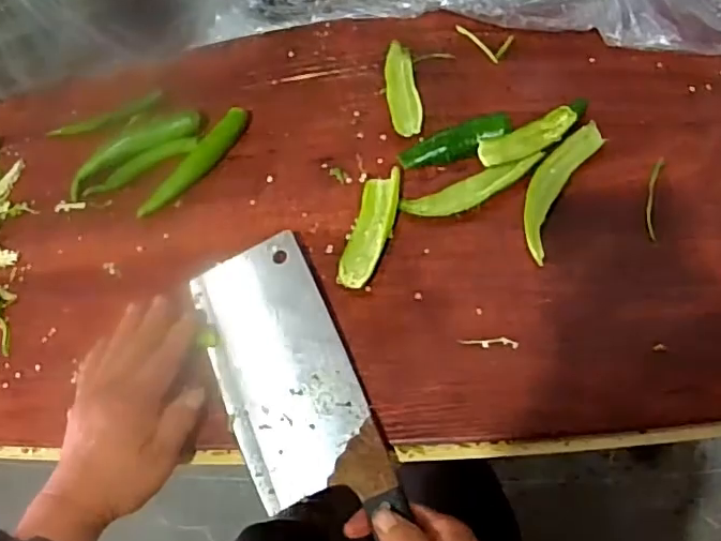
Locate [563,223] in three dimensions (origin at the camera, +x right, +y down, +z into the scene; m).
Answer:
(0.147, -0.035, 0.456)

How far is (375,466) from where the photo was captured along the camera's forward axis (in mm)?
396

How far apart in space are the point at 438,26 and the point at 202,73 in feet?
0.734

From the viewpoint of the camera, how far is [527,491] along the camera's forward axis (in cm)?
108.9

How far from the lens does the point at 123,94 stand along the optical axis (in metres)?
0.589

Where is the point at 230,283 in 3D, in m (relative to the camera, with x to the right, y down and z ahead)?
(-0.093, 0.009, 0.465)

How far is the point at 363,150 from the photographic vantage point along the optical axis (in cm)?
51.5

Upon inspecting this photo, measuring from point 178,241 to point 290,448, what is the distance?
19.1 cm

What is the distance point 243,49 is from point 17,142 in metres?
0.253

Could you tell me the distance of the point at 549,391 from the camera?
404 millimetres

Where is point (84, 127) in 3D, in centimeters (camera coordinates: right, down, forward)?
(-25.3, -14.0, 57.3)

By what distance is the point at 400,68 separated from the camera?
1.779 feet

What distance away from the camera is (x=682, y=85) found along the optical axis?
502 millimetres

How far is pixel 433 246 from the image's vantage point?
1.530 ft

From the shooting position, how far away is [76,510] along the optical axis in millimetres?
351
